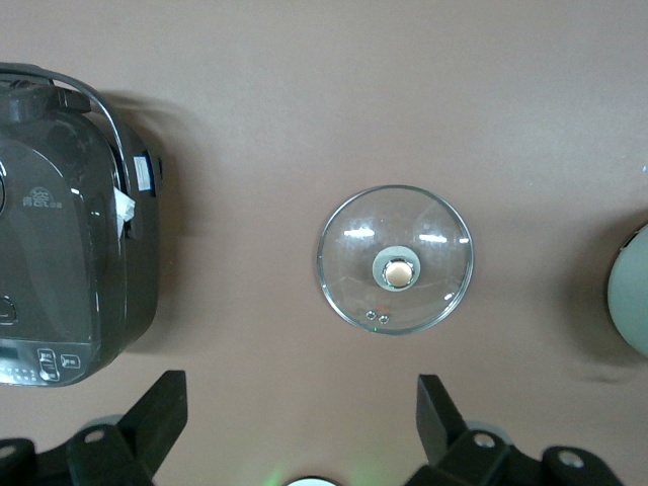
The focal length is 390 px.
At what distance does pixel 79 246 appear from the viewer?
1.387ft

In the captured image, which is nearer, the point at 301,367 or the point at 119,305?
the point at 119,305

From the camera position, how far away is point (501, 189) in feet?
1.904

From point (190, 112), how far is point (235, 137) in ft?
0.244

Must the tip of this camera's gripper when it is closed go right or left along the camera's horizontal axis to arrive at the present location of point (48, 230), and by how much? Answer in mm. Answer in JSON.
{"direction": "left", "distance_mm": 289}

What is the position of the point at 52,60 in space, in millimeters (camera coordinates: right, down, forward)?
(-404, -275, 571)

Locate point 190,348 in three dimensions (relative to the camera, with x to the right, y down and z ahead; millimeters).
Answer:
(-231, 172, 662)

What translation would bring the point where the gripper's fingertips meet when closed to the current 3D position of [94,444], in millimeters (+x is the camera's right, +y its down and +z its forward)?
(-50, -11, -64)

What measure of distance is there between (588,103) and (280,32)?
0.445 m

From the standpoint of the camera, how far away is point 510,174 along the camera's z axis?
575mm

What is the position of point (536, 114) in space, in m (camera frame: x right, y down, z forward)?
(0.298, -0.189, 0.556)

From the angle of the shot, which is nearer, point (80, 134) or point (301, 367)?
point (80, 134)

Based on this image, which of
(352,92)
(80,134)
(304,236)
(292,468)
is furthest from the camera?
(292,468)

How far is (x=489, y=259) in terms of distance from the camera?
1.981 feet

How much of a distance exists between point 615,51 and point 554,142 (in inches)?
5.41

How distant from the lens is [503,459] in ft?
0.323

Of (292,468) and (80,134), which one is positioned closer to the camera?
(80,134)

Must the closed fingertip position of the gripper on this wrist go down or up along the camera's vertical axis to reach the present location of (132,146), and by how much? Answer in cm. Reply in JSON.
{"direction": "up", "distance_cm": 19.0}

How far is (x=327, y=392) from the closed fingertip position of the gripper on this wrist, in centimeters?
53.5

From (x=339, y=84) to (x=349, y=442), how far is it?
59.1cm

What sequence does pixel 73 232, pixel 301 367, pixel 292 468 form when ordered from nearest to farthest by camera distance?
pixel 73 232, pixel 301 367, pixel 292 468

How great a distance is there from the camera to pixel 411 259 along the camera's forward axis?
0.572 metres

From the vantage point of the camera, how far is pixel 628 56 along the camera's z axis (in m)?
0.534

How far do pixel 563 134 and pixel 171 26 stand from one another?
0.581m

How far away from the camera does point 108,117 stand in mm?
450

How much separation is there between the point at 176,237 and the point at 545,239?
571 mm

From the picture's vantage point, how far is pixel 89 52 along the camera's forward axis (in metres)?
0.566
